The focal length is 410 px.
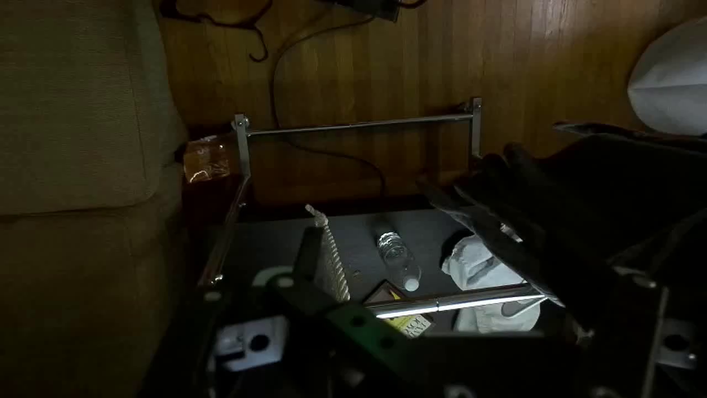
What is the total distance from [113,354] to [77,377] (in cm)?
10.3

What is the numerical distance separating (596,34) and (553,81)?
164 mm

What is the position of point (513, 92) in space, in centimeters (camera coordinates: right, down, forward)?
(44.8, -30.8, 115.2)

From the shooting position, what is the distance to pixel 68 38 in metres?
0.74

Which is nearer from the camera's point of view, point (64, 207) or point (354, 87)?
point (64, 207)

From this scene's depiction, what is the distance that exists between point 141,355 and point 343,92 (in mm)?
801

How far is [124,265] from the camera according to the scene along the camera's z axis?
85.6 cm

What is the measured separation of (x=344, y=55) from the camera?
3.488 ft

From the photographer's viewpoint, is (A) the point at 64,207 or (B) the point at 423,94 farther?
(B) the point at 423,94

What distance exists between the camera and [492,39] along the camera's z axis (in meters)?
1.10

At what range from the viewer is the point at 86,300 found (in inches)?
33.90

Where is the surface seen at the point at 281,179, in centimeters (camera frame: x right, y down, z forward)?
(-21.1, -6.0, 115.6)

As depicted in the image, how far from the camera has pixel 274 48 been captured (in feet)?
3.42

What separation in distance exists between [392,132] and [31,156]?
825 millimetres

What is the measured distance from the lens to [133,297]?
2.864ft

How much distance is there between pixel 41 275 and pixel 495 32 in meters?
1.22

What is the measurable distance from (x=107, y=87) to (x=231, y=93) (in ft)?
1.10

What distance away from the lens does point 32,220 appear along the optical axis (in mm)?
814

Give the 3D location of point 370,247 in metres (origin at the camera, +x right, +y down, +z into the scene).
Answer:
(0.034, 0.110, 0.944)

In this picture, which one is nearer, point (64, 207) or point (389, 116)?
point (64, 207)

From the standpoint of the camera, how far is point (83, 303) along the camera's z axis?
0.86 m
